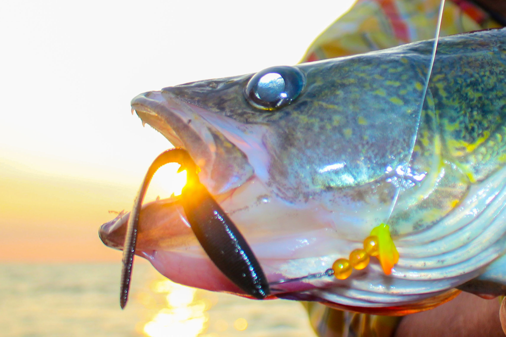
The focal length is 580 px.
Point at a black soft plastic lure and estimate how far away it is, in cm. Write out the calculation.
Location: (203, 228)
Edge pixels: (142, 183), (269, 291)
Size in the image = sqrt((269 - 142)^2 + (291 - 183)^2) = 167 px
Actual size ≈ 5.3 cm
Depth = focal length * actual size / size in the image = 580 * 5.3 / 167 = 18.4 cm
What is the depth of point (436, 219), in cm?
18.7
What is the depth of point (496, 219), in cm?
19.2
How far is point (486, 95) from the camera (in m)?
0.197
